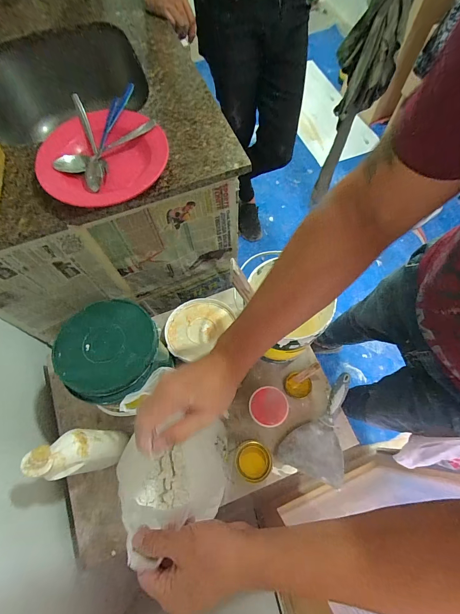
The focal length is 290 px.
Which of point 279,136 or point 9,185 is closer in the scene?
point 9,185

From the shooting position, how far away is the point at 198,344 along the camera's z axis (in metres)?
0.69

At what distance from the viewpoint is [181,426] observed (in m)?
0.33

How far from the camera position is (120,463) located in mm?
549

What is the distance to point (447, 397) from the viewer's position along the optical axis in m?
0.51

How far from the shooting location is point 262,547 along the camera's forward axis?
0.939ft

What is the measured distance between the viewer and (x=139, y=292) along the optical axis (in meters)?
0.82

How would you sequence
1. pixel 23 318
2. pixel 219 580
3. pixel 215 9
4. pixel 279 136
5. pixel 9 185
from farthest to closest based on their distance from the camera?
pixel 279 136
pixel 215 9
pixel 23 318
pixel 9 185
pixel 219 580

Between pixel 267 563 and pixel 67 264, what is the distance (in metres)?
0.62

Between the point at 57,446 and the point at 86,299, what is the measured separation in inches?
16.05

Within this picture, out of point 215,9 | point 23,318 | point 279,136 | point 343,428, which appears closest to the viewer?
point 343,428

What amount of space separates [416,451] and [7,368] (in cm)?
95.0

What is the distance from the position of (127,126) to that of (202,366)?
0.49 metres

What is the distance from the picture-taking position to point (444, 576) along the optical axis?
0.785ft

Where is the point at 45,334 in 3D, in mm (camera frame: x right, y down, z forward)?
(-498, 76, 801)

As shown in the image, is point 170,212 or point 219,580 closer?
point 219,580

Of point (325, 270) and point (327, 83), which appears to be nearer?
point (325, 270)

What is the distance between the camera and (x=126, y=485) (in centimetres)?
52.8

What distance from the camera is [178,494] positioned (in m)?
0.53

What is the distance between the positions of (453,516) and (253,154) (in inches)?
50.11

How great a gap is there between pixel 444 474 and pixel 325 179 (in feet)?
4.53

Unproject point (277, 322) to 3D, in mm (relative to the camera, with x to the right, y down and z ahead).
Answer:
(59, 20, 360)

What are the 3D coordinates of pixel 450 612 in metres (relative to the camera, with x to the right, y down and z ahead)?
(0.182, 0.251, 0.230)
